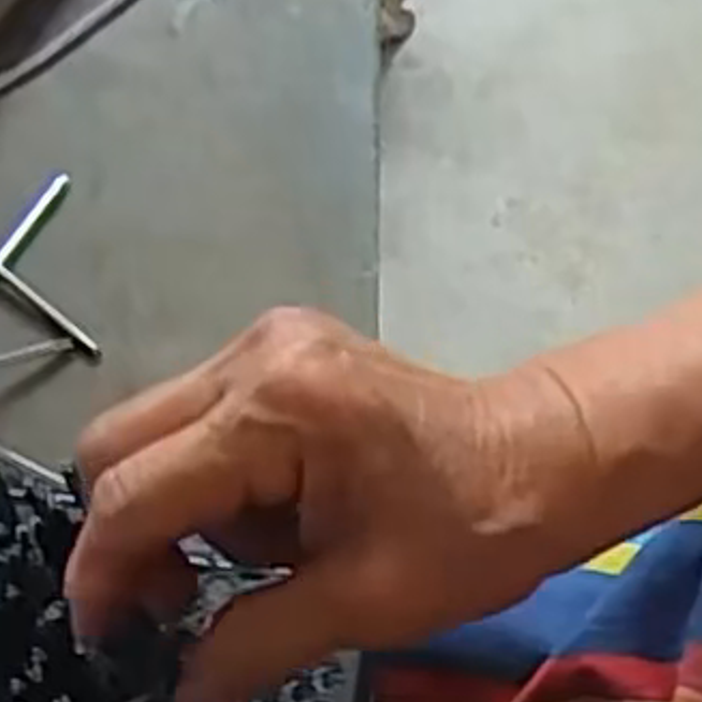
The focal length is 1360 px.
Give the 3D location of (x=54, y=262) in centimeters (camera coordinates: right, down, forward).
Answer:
(-12.1, -3.5, 56.0)

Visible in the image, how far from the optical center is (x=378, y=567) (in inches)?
11.74

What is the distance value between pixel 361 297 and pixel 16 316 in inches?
5.46

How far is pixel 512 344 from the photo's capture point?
114.0cm

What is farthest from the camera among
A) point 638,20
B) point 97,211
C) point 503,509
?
point 638,20

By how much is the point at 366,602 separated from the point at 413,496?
2.6cm

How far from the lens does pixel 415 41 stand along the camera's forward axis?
132.2cm

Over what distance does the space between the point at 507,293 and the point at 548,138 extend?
0.570 ft

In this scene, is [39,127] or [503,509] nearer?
[503,509]

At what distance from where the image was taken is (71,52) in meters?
0.621

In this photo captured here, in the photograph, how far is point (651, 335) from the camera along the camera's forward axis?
338 mm

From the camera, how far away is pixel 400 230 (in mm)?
1207

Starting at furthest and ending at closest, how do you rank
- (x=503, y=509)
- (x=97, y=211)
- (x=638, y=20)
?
(x=638, y=20) > (x=97, y=211) > (x=503, y=509)

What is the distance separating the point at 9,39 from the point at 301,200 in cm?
15.0

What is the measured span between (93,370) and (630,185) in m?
0.806

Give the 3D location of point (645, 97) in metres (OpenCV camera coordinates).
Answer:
(0.273, -0.233, 1.294)

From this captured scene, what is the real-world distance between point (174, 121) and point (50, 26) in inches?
2.84

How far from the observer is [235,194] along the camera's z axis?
587 mm

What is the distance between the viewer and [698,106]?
1290mm

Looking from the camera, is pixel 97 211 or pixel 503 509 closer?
pixel 503 509

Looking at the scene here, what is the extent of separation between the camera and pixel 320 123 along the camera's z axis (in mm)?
602

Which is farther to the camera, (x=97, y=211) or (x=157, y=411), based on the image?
(x=97, y=211)

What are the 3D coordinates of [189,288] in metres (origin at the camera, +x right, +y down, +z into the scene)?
(-0.066, -0.025, 0.560)
